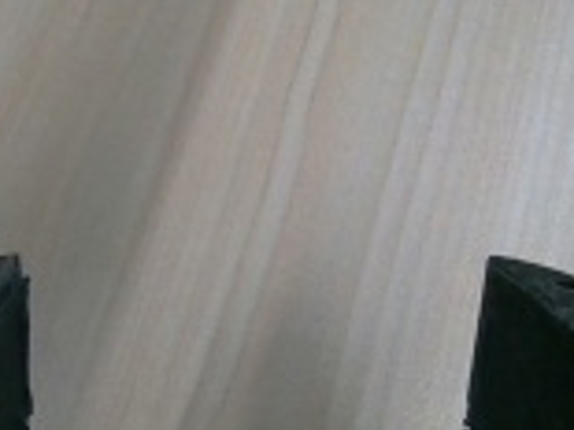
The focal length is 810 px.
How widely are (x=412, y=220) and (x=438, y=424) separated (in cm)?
4.1

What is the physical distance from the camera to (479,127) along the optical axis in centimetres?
17.6

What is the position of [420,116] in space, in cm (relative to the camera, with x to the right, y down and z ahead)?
(2.7, -2.0, 17.5)

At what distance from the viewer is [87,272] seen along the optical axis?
0.156m

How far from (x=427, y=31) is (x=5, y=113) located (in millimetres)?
92

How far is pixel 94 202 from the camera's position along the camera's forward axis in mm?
161

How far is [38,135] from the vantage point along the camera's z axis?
0.164 metres

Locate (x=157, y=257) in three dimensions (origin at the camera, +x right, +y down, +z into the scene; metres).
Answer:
(-0.026, 0.009, 0.159)

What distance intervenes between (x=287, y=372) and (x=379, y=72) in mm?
67

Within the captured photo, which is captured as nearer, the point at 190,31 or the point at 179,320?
the point at 179,320

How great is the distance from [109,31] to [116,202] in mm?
39

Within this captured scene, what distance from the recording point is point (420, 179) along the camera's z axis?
170mm

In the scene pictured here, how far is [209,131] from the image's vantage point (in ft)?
0.553

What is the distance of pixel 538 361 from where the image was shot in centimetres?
9.0

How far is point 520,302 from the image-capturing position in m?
0.095

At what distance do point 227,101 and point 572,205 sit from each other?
73 millimetres

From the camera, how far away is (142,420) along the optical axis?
14.9 centimetres

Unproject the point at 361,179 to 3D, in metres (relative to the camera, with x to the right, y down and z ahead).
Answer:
(0.014, -0.007, 0.169)

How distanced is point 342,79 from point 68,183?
6.2cm
